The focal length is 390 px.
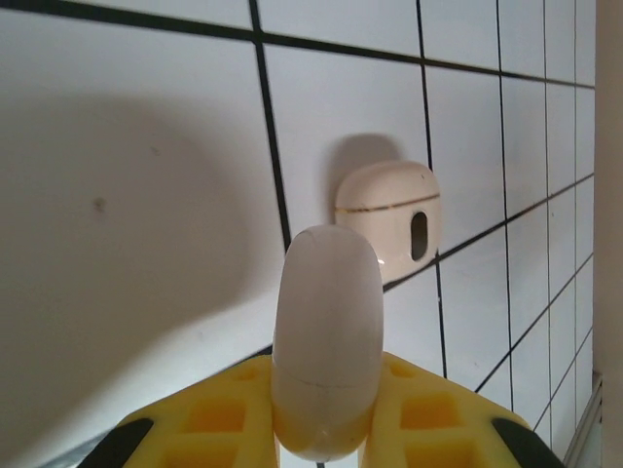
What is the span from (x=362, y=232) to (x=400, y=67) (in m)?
0.09

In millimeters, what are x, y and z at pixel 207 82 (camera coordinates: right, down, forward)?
(-29, -44, 109)

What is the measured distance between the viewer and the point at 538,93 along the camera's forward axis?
12.18 inches

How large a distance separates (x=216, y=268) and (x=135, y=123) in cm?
4.5

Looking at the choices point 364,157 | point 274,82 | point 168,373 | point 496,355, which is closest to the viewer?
point 168,373

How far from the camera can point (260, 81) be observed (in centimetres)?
12.1

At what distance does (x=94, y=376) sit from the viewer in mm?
92

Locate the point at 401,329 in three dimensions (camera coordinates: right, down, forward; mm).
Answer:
(44, 44, 184)

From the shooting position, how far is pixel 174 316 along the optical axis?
106 millimetres

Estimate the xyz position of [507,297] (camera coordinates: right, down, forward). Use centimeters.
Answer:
(14.5, 4.5, 28.1)

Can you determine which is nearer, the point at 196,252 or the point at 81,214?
the point at 81,214

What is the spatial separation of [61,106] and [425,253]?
4.98 inches

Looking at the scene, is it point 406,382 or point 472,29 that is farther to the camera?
point 472,29

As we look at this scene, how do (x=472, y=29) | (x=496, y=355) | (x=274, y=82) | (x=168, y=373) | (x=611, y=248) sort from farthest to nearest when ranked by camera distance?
1. (x=611, y=248)
2. (x=496, y=355)
3. (x=472, y=29)
4. (x=274, y=82)
5. (x=168, y=373)

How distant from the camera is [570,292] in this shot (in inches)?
16.24

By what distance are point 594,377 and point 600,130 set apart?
0.36m

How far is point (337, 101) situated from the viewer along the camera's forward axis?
14.6 centimetres

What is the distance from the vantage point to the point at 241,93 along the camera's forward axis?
0.12 metres

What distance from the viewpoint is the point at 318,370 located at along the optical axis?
63 millimetres

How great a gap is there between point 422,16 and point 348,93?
73mm

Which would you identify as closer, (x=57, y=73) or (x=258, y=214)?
(x=57, y=73)

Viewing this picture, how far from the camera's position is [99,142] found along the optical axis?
9.1 centimetres

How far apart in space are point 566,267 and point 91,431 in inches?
17.30
